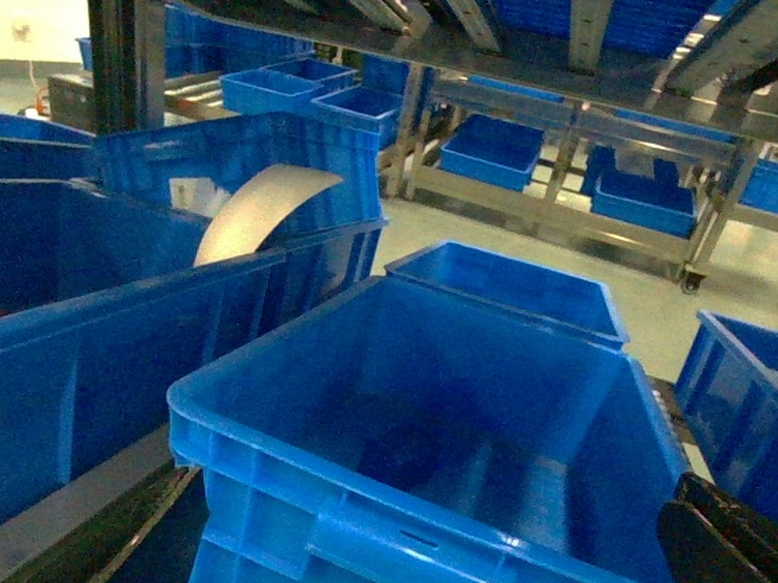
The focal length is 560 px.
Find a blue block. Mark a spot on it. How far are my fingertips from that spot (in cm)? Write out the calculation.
Where the fingertips would meet: at (439, 471), depth: about 10.0 cm
Blue block: at (563, 303), depth: about 103.2 cm
Forward = object depth - fingertip depth = 103.2 - 10.0 = 93.2 cm
Right of the fingertips: about 31.0 cm
Down from the fingertips: about -9.9 cm
Total distance = sqrt(forward^2 + right^2 + down^2) = sqrt(93.2^2 + 31.0^2 + (-9.9)^2) = 98.7 cm
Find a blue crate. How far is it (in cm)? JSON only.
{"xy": [752, 381], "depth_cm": 70.8}
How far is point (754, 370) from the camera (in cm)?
70.5
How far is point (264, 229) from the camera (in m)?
0.65
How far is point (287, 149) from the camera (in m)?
0.75
